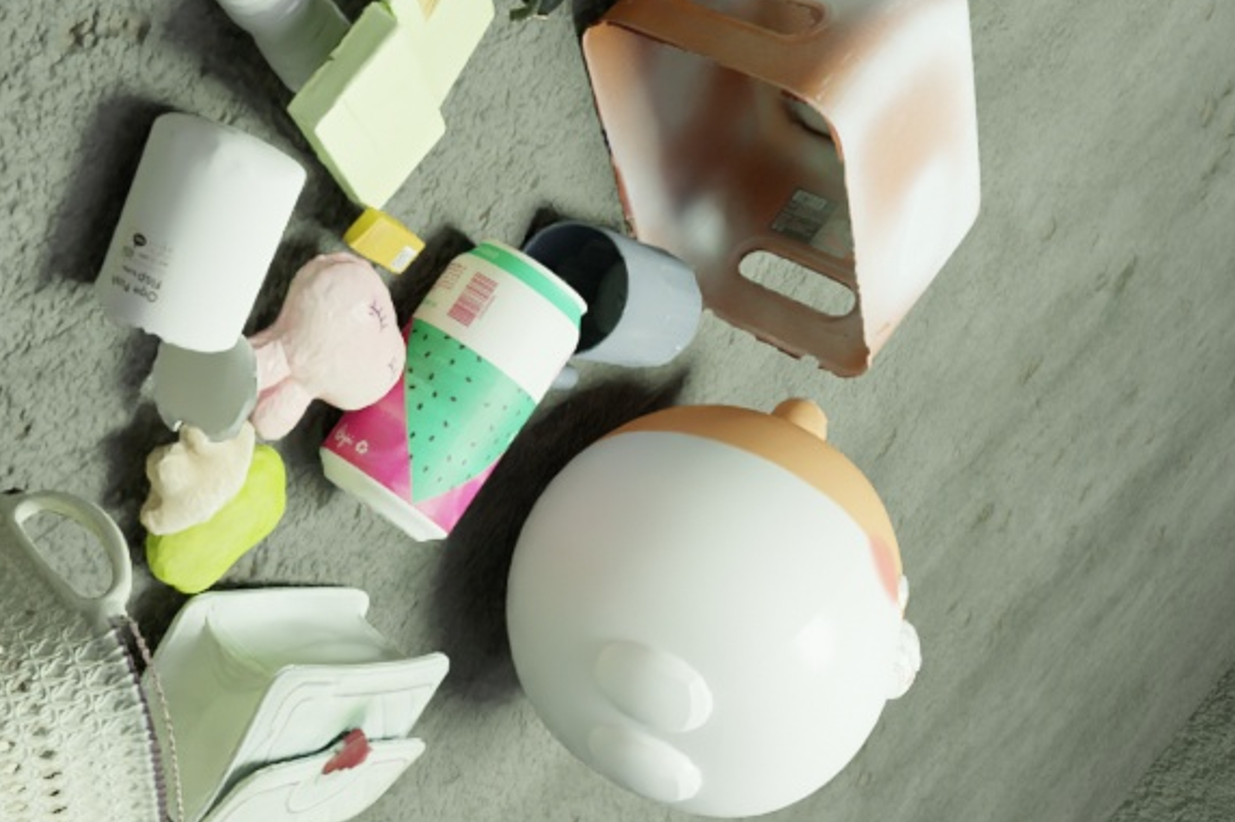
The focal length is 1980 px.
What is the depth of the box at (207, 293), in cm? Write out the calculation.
Endpoints: (232, 126), (166, 425)
Actual span: about 14.8 cm
Span in pixels = sqrt((232 - 166)^2 + (425 - 126)^2) = 306 px
Depth = focal length * actual span / span in pixels = 1980 * 14.8 / 306 = 95.8 cm
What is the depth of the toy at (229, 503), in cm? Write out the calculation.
Endpoints: (195, 430), (195, 594)
Actual span: about 8.7 cm
Span in pixels = 594 - 430 = 164 px
Depth = focal length * actual span / span in pixels = 1980 * 8.7 / 164 = 105.0 cm
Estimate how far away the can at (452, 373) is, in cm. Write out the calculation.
Endpoints: (541, 263), (370, 510)
Actual span: about 17.3 cm
Span in pixels = sqrt((541 - 370)^2 + (510 - 263)^2) = 300 px
Depth = focal length * actual span / span in pixels = 1980 * 17.3 / 300 = 114.2 cm
